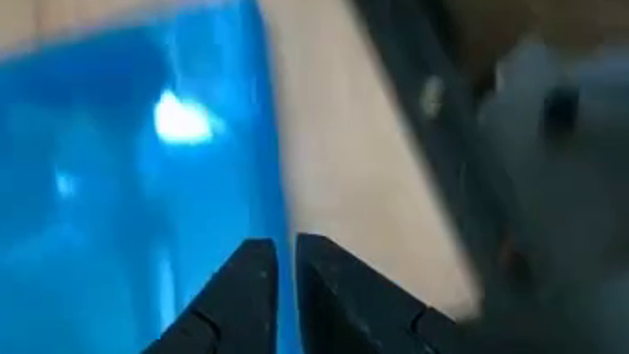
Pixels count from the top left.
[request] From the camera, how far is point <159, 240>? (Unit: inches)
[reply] 6.8 inches
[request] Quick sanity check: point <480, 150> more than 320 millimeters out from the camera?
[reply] No
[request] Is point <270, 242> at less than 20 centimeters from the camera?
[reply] Yes
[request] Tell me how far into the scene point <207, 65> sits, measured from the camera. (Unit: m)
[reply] 0.191 meters
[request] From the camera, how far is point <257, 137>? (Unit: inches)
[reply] 7.0 inches
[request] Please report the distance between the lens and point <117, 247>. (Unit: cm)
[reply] 17.3 centimeters
